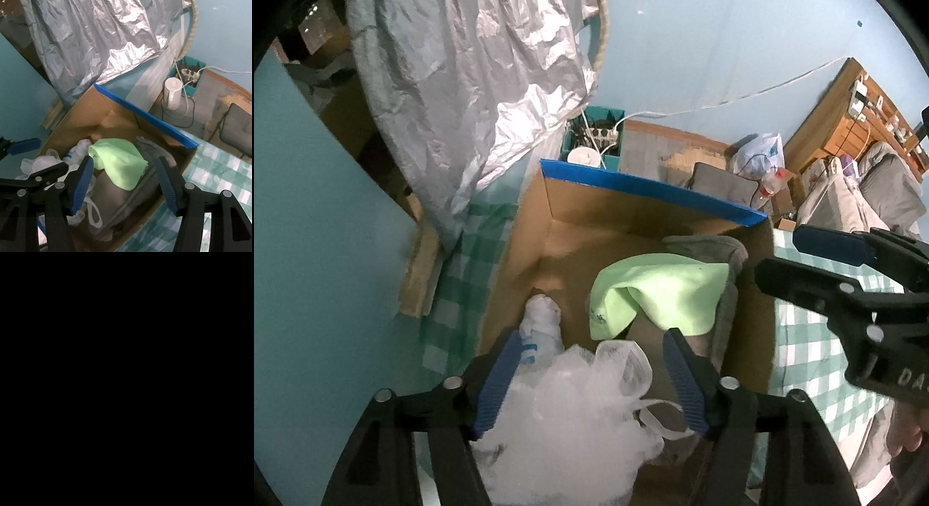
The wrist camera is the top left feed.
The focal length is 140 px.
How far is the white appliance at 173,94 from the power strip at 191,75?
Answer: Measured point to point, the white appliance at 173,94 and the power strip at 191,75 are 388 mm apart.
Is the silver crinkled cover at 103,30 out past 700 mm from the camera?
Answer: no
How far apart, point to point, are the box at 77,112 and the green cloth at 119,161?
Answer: In the real scene, the box at 77,112 and the green cloth at 119,161 are separated by 140 mm, point to point.
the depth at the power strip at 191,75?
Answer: From the lens, the power strip at 191,75 is about 1025 mm away.
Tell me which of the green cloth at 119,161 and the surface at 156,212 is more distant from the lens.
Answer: Checking the green cloth at 119,161 against the surface at 156,212, the farther from the camera turns out to be the surface at 156,212.
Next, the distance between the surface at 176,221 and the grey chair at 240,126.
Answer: From the surface at 176,221 to the grey chair at 240,126 it is 764 mm.
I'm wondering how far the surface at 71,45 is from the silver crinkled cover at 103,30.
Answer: The segment joining the silver crinkled cover at 103,30 and the surface at 71,45 has a length of 110 mm.
